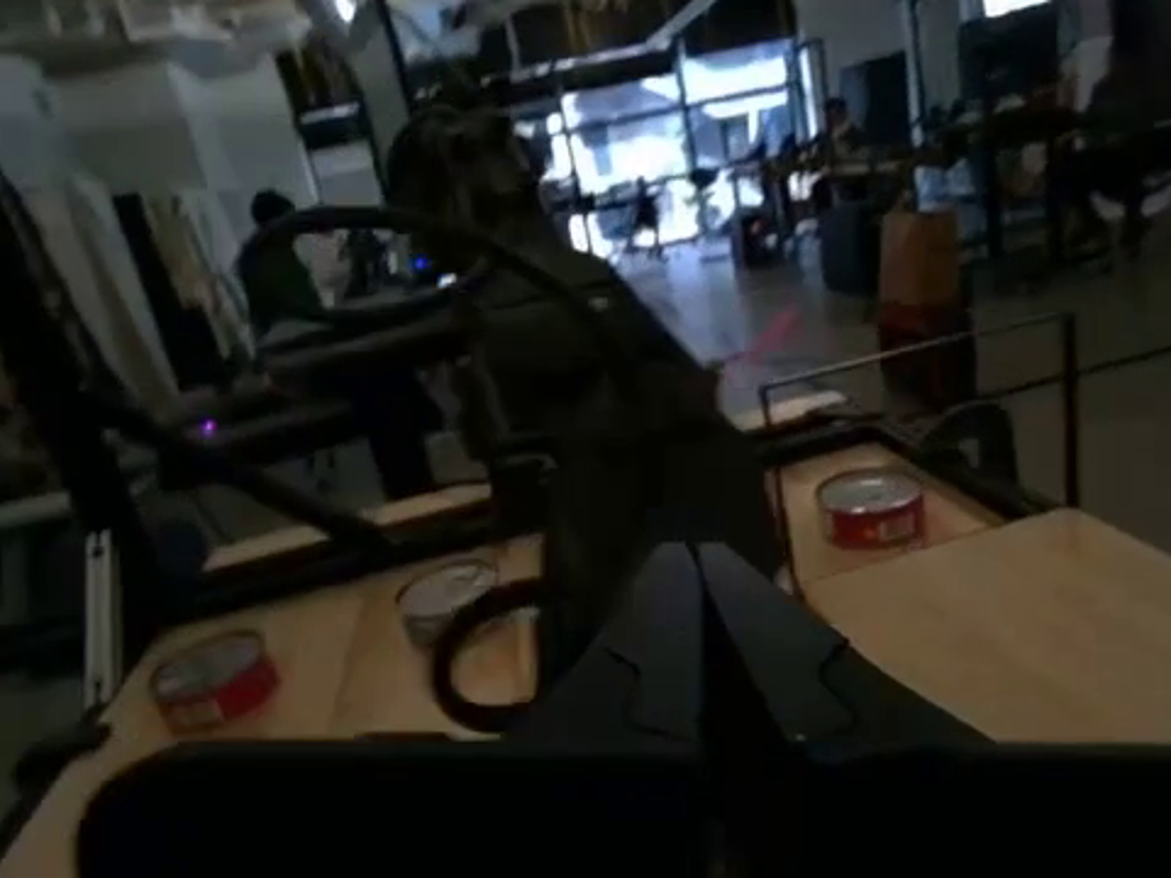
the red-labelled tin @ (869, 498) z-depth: 63.6 cm.
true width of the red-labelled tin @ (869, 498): 7.8 cm.
